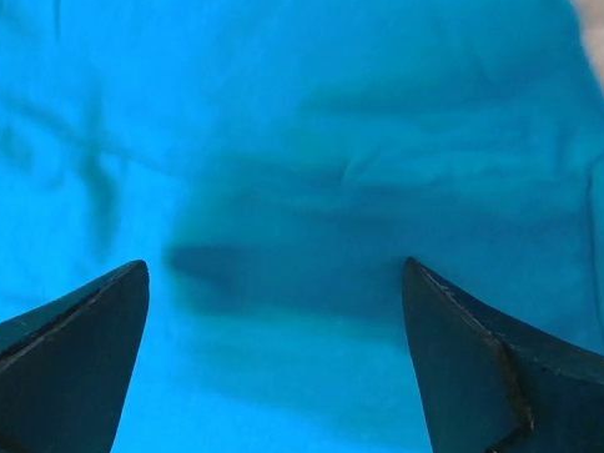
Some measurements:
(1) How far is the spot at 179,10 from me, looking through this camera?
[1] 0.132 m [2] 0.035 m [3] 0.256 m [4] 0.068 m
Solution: 1
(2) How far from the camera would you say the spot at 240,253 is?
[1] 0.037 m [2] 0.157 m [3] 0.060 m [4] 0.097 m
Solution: 2
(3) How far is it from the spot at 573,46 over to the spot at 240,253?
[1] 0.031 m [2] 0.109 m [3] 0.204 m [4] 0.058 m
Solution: 2
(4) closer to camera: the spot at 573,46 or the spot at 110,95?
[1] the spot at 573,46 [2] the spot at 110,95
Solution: 1
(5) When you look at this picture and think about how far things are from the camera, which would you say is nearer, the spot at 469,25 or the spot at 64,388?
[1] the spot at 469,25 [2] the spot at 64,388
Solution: 2
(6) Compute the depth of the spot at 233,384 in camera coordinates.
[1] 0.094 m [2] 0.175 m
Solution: 2
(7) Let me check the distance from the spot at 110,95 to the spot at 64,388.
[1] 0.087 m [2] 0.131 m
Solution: 1
